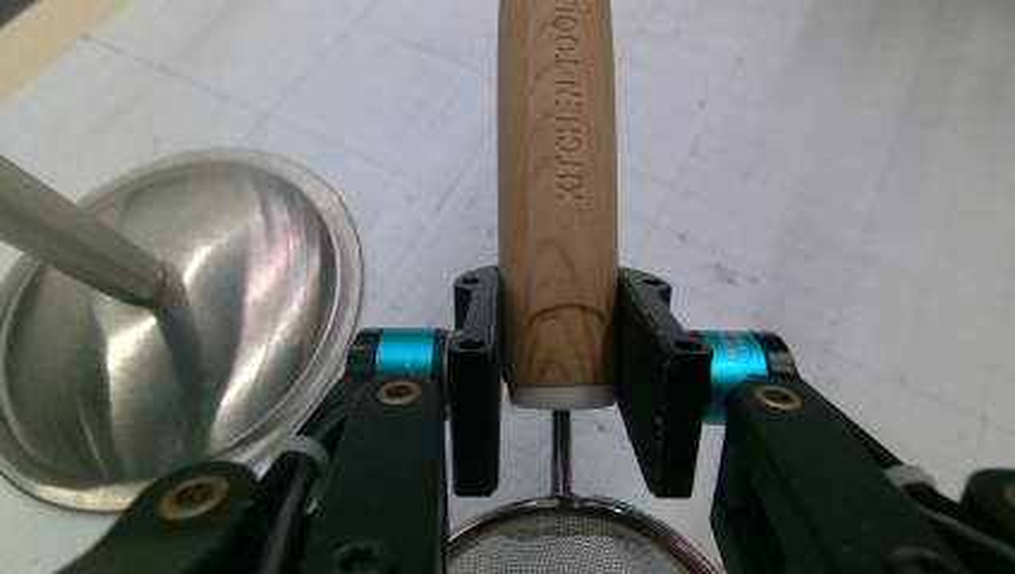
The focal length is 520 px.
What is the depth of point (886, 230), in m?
0.20
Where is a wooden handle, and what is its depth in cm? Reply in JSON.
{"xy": [554, 84], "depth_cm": 8.6}
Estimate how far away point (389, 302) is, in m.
0.20
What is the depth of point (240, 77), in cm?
25.2
